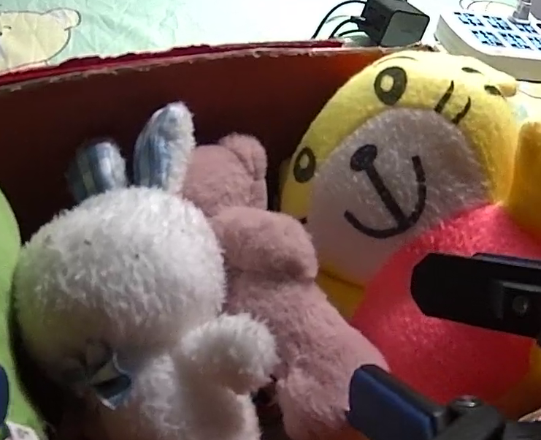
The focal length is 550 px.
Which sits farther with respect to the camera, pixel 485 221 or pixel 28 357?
pixel 485 221

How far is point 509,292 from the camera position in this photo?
122 mm

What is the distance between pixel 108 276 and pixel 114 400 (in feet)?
0.131

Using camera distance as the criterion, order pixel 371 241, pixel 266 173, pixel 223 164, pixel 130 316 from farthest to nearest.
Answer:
pixel 266 173
pixel 223 164
pixel 371 241
pixel 130 316

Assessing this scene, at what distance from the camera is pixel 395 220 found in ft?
0.671

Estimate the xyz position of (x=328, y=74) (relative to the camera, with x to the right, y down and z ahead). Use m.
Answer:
(0.030, -0.072, 0.264)

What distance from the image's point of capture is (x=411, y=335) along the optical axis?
7.53 inches

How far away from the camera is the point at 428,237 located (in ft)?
0.650

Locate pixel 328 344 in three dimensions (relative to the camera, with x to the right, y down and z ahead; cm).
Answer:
(2.1, 4.3, 18.5)

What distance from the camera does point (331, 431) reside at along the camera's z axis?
0.168m

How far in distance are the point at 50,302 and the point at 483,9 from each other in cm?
68.7

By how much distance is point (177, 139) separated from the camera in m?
0.223

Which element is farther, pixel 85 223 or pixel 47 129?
pixel 47 129

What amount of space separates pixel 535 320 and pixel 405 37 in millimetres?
465

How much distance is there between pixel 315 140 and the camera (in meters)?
0.242

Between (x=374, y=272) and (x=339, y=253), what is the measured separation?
1.7 cm

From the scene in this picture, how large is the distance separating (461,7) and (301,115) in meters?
0.497

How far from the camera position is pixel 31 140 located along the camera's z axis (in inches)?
8.97

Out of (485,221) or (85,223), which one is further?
(485,221)

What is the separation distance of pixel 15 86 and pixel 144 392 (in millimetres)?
140

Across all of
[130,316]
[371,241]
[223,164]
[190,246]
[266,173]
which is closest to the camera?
[130,316]

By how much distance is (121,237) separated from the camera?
16.9 cm

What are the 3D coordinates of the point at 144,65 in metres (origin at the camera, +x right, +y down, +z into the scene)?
(-0.054, -0.068, 0.228)
